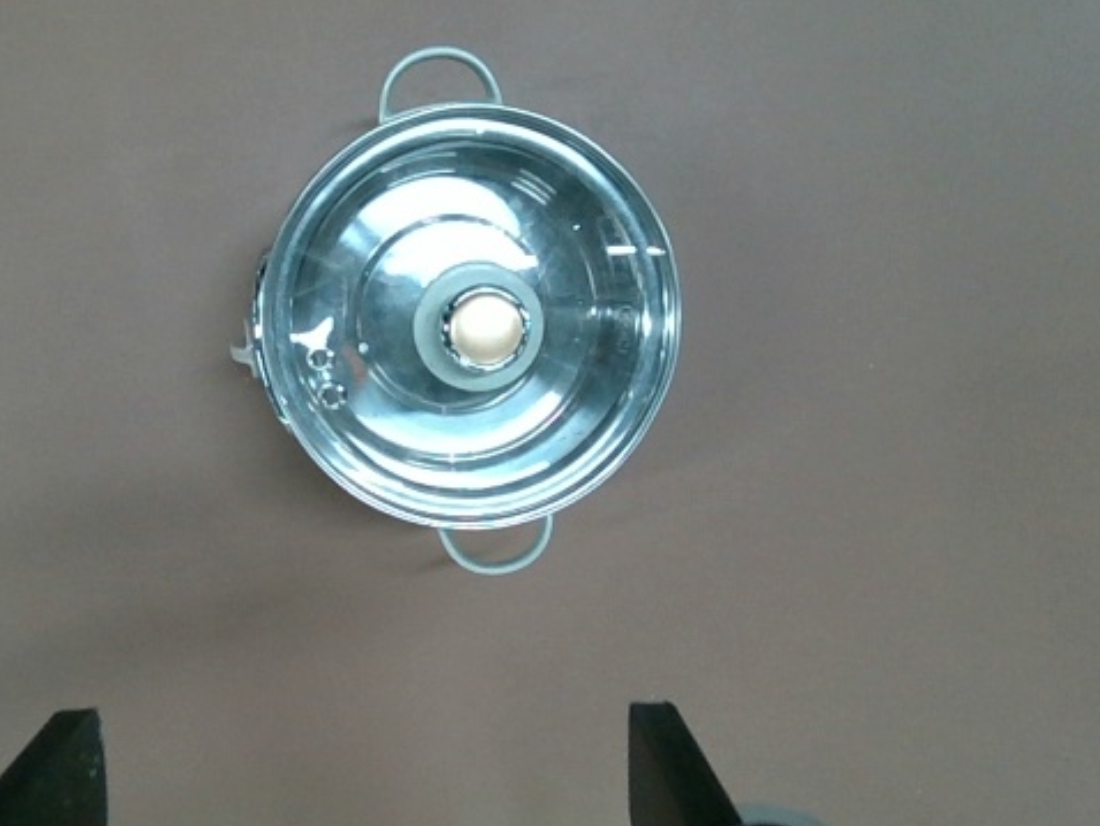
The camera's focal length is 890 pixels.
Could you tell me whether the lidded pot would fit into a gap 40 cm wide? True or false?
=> True
